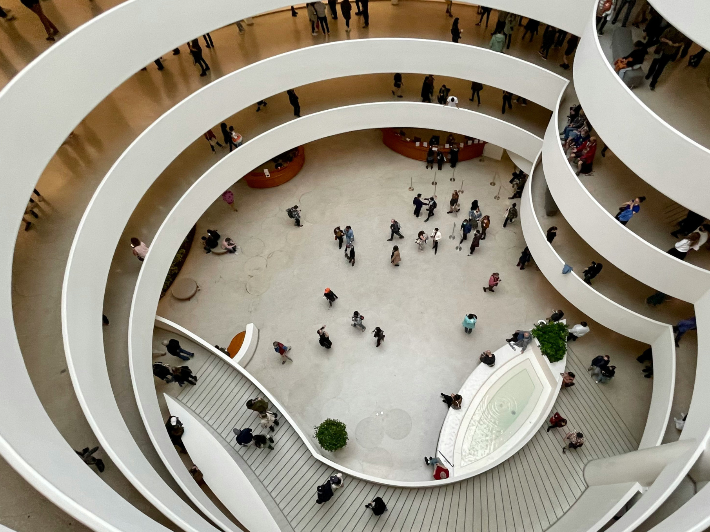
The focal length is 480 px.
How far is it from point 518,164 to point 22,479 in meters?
16.3

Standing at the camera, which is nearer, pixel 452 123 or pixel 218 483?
pixel 218 483

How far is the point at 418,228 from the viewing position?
55.4ft

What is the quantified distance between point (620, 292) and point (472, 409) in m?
5.09

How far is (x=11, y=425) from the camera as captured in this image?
20.3ft

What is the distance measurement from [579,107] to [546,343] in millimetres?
6463

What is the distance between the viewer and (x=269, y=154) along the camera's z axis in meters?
16.0

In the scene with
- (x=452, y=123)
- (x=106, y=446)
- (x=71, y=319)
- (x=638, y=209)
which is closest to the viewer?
(x=106, y=446)

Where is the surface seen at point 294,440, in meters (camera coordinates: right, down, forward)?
(-1.52, 4.50, 12.44)

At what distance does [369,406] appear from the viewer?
1351cm

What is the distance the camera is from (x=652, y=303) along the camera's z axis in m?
11.7

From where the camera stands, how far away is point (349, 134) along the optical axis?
19870 mm

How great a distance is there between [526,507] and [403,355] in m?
5.17

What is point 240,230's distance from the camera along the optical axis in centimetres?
1726

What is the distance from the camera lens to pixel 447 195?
17.6 m

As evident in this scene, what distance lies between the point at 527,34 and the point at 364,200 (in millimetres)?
7851

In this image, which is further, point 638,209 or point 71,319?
point 638,209

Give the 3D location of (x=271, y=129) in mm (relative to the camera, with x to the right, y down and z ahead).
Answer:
(-2654, -4445, 15714)

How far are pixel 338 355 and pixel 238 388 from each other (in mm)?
2998

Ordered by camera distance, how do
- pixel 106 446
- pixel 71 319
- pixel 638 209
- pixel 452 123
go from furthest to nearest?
pixel 452 123 → pixel 638 209 → pixel 71 319 → pixel 106 446

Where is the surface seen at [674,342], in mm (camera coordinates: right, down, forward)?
(7734, 1860, 10908)

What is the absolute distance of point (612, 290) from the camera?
1225 centimetres

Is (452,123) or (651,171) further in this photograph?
(452,123)
